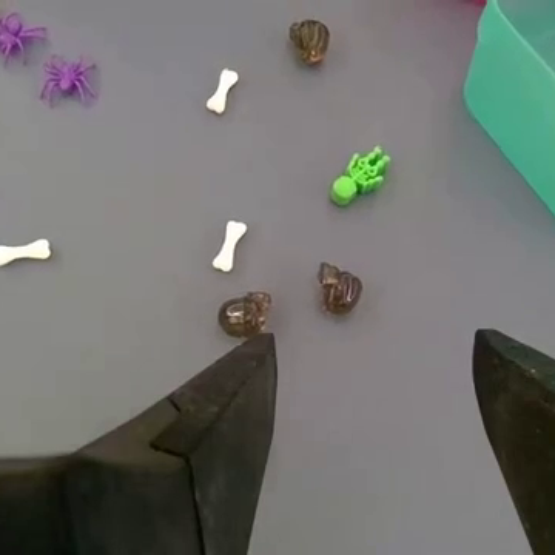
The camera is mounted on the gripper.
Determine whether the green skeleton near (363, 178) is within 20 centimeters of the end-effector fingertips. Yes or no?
yes
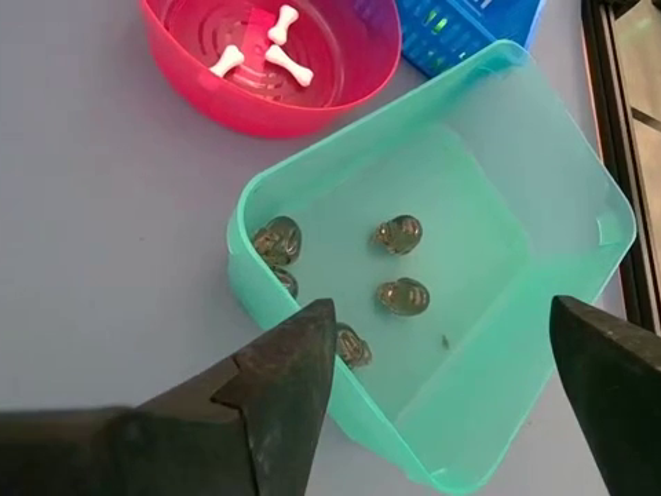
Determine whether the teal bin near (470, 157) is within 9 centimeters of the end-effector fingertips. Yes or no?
no
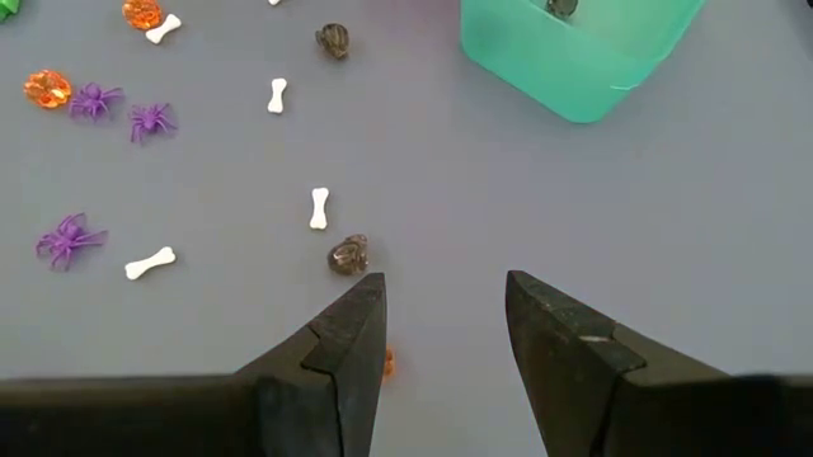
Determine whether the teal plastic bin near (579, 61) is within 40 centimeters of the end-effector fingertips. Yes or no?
yes
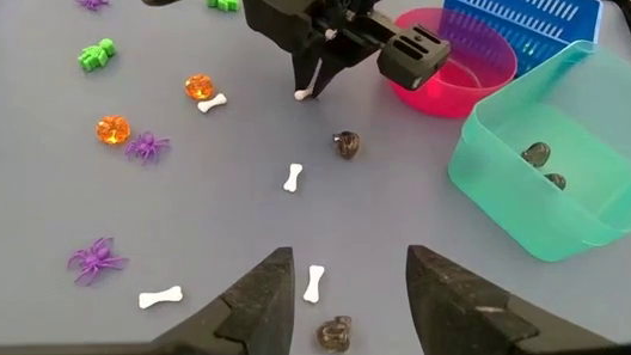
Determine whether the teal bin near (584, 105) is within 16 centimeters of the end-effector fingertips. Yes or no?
no
